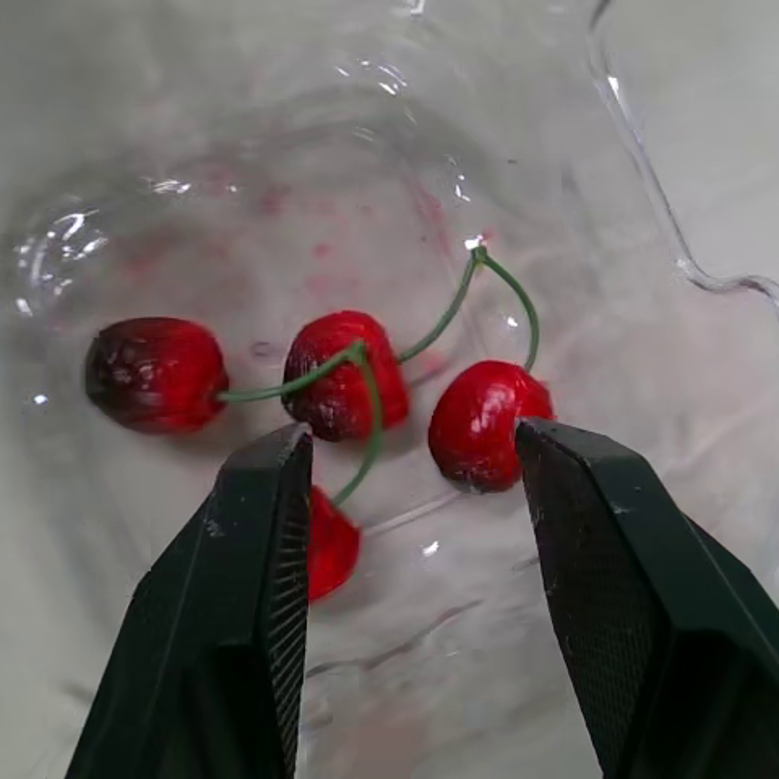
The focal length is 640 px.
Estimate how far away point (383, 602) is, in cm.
16.3
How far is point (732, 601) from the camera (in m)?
0.061
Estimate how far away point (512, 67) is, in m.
0.172
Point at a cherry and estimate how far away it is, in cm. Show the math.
Position in the image: (476, 414)
Opposite edges: (453, 483), (520, 368)
Apparent size = √((520 - 453)² + (483 - 368)²) = 133 px
True size ≈ 3.3 cm
Depth = focal length · true size / apparent size = 640 · 3.3 / 133 = 15.9 cm
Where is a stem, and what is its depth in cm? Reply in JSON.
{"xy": [479, 255], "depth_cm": 17.4}
